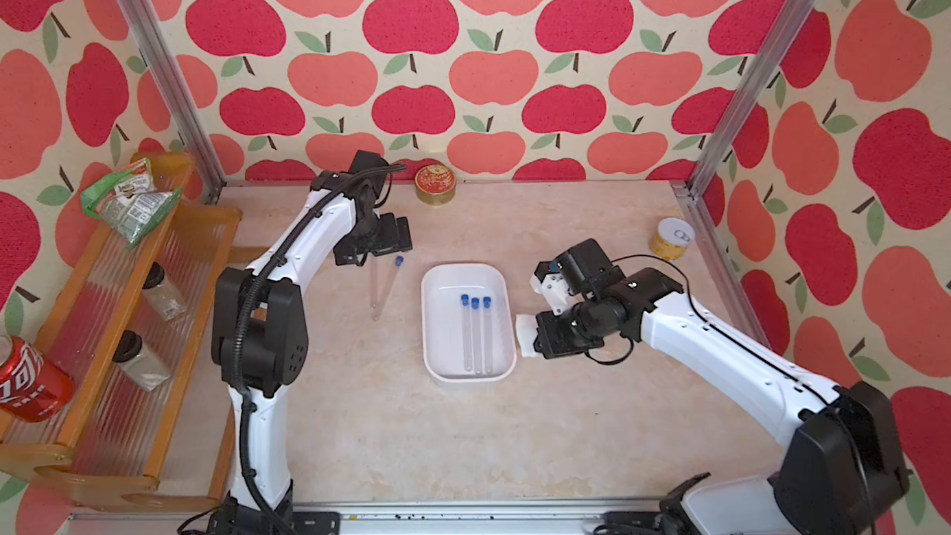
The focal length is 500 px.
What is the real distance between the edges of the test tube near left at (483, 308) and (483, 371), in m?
0.122
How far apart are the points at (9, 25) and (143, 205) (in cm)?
27.5
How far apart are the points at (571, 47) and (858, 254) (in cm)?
60.6
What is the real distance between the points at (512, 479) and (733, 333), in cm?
45.2
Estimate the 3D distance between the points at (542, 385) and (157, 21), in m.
0.986
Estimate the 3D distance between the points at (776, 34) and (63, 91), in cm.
122.4
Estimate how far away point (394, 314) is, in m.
1.001
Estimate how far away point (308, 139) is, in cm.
117.4
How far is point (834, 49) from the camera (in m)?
0.849
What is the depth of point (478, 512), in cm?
79.1
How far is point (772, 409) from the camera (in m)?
0.461
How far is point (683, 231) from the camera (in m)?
1.059
